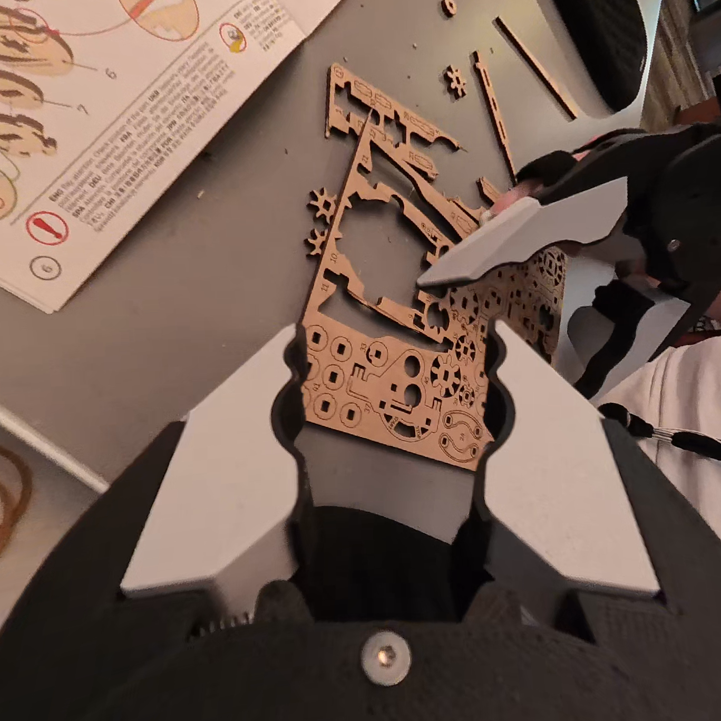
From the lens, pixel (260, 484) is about 7.9 cm away.
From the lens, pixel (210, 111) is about 14.1 cm away.
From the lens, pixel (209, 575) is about 6.5 cm away.
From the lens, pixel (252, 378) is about 10.8 cm away.
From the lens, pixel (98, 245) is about 12.9 cm away.
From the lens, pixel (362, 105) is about 19.8 cm away.
